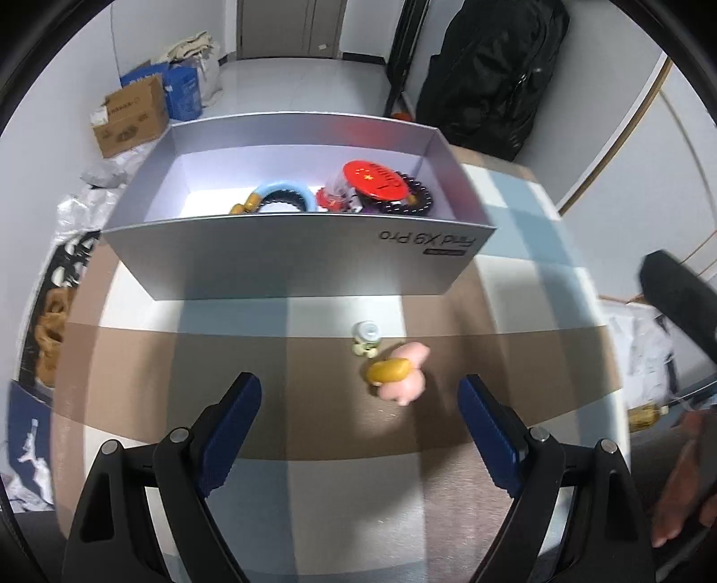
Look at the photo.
Operator: What's the camera depth reading for the spot at pixel (313, 496)?
Options: 0.104 m | 0.025 m | 0.064 m | 0.040 m
Robot: 0.104 m
Operator: hey which is further back, the spot at pixel (516, 358) or the spot at pixel (174, 242)
Options: the spot at pixel (174, 242) | the spot at pixel (516, 358)
Robot: the spot at pixel (516, 358)
Operator: Estimate the distance from the camera to the spot at pixel (237, 500).
Options: 0.096 m | 0.051 m | 0.027 m | 0.014 m
Robot: 0.096 m
Operator: I need to know which is nearer the camera, the spot at pixel (548, 355) or the spot at pixel (178, 412).
Options: the spot at pixel (178, 412) | the spot at pixel (548, 355)
Robot: the spot at pixel (178, 412)
Operator: In this picture, how far from the camera is the spot at pixel (163, 246)?
Options: 0.204 m | 0.065 m | 0.139 m | 0.095 m
Robot: 0.095 m
